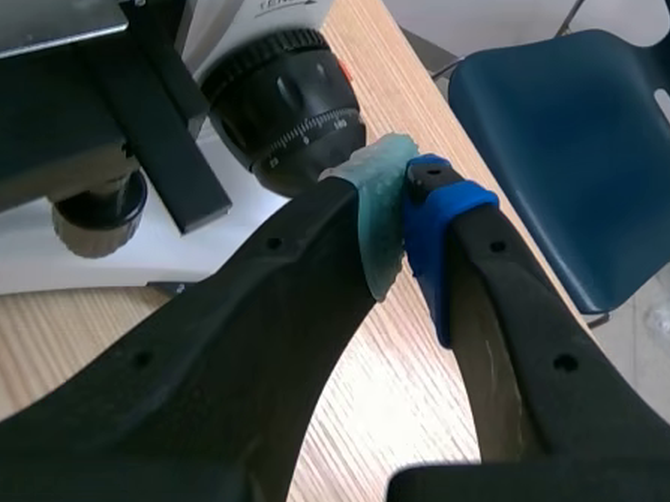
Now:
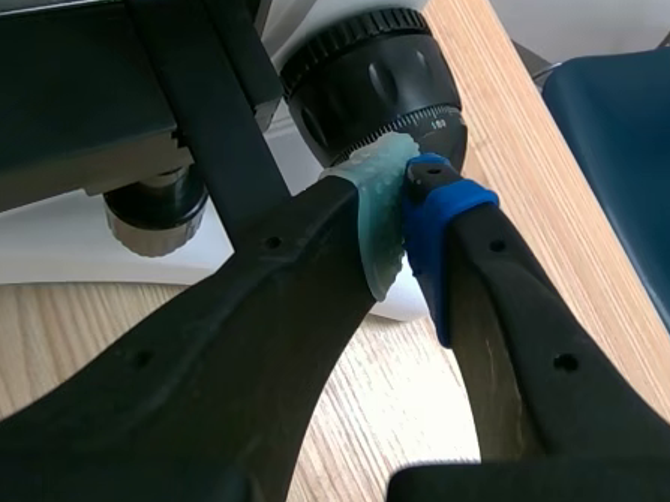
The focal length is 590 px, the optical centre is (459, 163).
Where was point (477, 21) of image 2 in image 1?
[376, 26]
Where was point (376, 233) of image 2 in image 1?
on the gripper
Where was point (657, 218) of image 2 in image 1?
[562, 195]
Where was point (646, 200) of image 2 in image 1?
[551, 179]
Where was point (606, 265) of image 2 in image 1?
hidden
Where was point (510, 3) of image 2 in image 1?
[413, 1]
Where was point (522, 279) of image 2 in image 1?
on the gripper
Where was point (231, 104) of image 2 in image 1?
[170, 120]
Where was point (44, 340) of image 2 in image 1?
out of view
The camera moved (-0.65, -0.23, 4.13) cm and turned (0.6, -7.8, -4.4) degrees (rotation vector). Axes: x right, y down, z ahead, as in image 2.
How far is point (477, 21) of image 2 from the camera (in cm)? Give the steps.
Match in image 1: (376, 26)
Lens distortion: small
Corrected for the turn = (376, 26) rotated by (-0.6, 7.8, 4.4) degrees = (467, 31)
Shift in x = 467 - 477 = -10 px
Pixels from centre = 467 - 459 = 8 px
Depth = (focal length × move right - pixels from centre × move ahead) / shift = (590 × (-0.65) - 8 × 4.13) / (-10) = (-383.5 - 33.04) / (-10) = -416.54 / (-10) = 41.7 cm
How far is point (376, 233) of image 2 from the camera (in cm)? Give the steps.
Match in image 1: it moves with the camera, so can't triangulate
Depth by eye ≈ 11.7 cm
